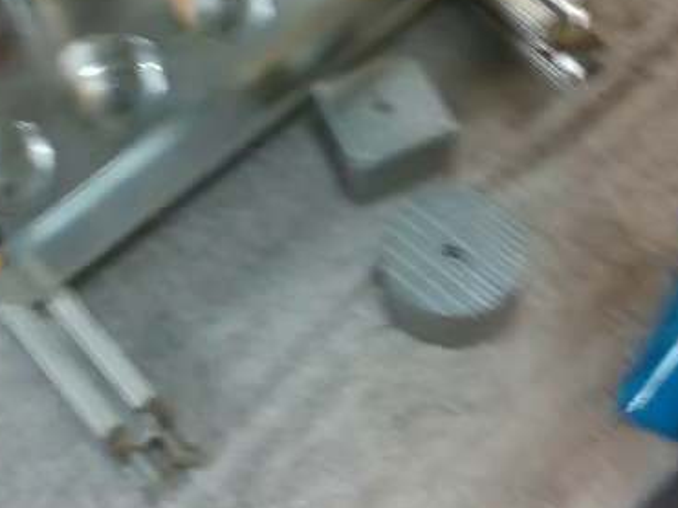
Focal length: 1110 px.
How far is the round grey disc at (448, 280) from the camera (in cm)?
38.7
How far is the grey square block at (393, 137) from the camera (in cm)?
41.1
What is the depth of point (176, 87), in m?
0.393
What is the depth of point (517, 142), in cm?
42.8
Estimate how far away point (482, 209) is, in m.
0.389
